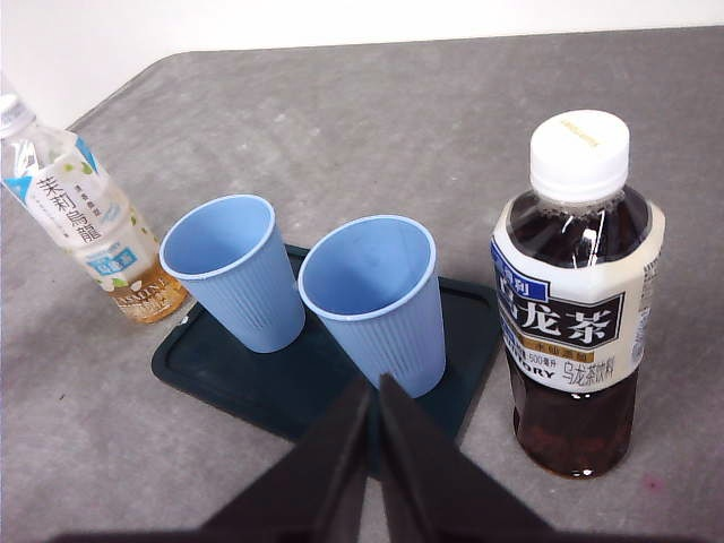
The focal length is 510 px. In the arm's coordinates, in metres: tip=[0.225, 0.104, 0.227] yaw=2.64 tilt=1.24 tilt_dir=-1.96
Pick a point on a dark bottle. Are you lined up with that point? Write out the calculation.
Dark bottle: pixel (574, 293)
Spot straight below the gripper: below the image
Error right in the image ≈ 0.062 m
Error up in the image ≈ 0.062 m
Image right, in the arm's axes = (cos(yaw), sin(yaw)) = (cos(2.64), sin(2.64)) = (-0.877, 0.481)
Image up, in the arm's axes = (-sin(yaw), cos(yaw)) = (-0.481, -0.877)
Move = error right · image right + error up · image up = 0.062 · (-0.877, 0.481) + 0.062 · (-0.481, -0.877) = (-0.084, -0.025) m
New position = tip + move = (0.225, 0.104) + (-0.084, -0.025) = (0.141, 0.079) m
Length of the move = √((-0.084)² + (-0.025)²) = 0.088 m
Lined up (within 0.02 m)? 0.088 ≥ 0.02, so no
